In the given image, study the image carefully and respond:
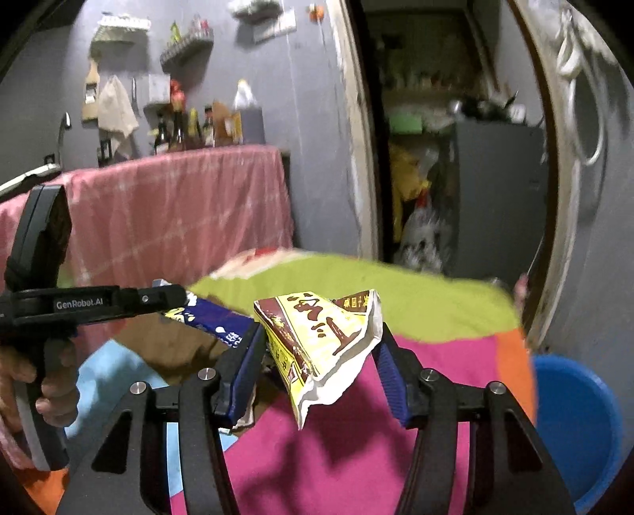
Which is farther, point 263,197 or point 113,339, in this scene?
point 263,197

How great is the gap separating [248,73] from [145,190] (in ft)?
2.12

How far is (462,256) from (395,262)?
57.5 cm

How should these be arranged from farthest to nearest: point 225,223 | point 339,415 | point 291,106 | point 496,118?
point 496,118 → point 291,106 → point 225,223 → point 339,415

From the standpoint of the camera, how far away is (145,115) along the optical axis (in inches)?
25.72

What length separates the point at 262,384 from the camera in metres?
0.18

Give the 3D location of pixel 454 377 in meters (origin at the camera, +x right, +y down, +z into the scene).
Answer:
(0.109, 0.088, 0.152)

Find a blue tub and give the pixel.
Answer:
(579,428)

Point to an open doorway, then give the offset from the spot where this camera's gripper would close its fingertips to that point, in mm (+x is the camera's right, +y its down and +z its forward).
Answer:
(448, 159), offset (658, -552, 860)

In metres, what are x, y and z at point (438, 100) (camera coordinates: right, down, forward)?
(0.939, -1.230, 1.355)

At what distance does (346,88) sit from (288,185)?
1.229 ft

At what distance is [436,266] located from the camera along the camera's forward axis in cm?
133.0

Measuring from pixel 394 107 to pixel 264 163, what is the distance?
58.25 inches

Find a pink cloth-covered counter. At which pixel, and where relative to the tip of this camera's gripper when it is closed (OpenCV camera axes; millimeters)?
[178, 206], offset (-246, -140, 255)

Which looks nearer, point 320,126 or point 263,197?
point 263,197

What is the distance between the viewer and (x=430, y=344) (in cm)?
19.4

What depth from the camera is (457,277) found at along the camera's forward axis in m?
1.00

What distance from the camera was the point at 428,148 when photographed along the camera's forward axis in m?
1.47

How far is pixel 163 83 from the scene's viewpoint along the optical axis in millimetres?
626

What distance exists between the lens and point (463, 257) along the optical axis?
0.95 metres
